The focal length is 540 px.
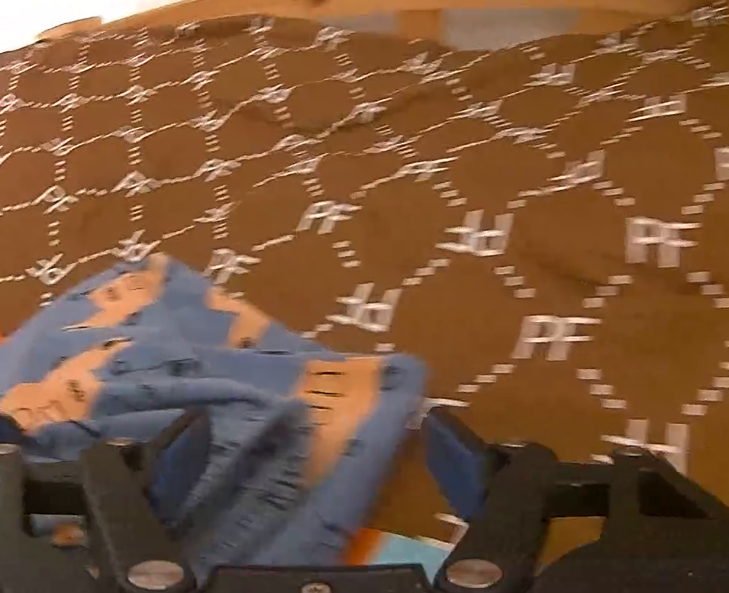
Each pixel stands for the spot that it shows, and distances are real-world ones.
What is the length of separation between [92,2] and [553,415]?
857mm

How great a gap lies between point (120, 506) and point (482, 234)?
24.3 centimetres

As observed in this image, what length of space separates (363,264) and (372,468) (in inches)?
5.40

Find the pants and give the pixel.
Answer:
[195, 368]

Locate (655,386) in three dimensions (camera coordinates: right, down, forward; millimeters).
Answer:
(117, 36, 193)

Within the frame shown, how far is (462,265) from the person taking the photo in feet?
0.900

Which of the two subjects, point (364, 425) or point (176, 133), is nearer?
point (364, 425)

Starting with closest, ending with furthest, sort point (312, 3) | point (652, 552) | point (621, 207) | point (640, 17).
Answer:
point (652, 552) → point (621, 207) → point (640, 17) → point (312, 3)

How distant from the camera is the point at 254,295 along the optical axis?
304 millimetres

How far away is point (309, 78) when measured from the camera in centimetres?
48.7

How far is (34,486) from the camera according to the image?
7.5 centimetres

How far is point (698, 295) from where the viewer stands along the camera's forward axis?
0.204 meters

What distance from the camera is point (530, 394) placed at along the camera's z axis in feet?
0.710

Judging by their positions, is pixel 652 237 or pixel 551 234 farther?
pixel 551 234

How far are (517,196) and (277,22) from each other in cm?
39.4

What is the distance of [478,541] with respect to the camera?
0.209ft

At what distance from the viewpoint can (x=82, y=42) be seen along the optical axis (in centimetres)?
53.6

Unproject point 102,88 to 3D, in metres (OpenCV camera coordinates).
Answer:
(-0.271, -0.219, 0.490)
